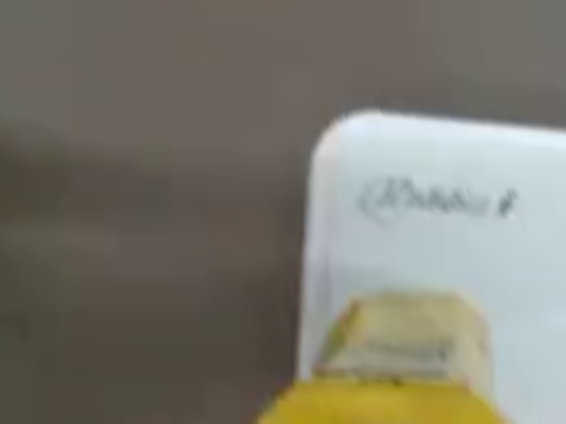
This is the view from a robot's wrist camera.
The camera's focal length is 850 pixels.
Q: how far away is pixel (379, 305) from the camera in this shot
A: Close to 31.7 centimetres.
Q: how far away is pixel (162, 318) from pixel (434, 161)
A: It's about 19.1 centimetres.
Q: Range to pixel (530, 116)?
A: It's roughly 46.2 centimetres from the lens.
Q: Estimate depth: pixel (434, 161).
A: Around 47.6 centimetres.
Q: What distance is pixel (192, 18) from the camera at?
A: I'd estimate 50.1 centimetres.
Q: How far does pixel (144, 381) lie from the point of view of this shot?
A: The camera is 53.5 centimetres from pixel (144, 381).
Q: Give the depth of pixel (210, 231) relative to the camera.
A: It's about 51.3 centimetres away.
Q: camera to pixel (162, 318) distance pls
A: Somewhere near 52.7 centimetres.
